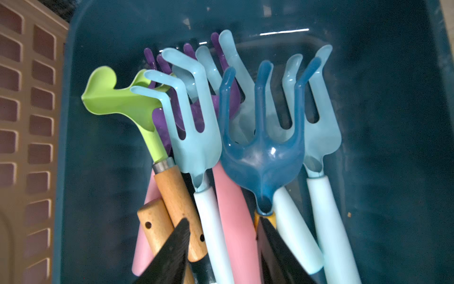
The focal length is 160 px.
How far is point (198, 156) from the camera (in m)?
0.134
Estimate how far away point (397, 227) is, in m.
0.109
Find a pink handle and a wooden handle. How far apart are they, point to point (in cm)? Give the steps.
Pink handle: pixel (235, 216), depth ≈ 11.8 cm
Wooden handle: pixel (169, 179), depth ≈ 13.6 cm
Gap in the image plane ≈ 5.9 cm
Depth gap = 13.6 - 11.8 = 1.8 cm
Straight-line distance = sqrt(gap in the image plane^2 + depth gap^2) = sqrt(5.9^2 + 1.8^2) = 6.2 cm
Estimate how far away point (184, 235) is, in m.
0.085
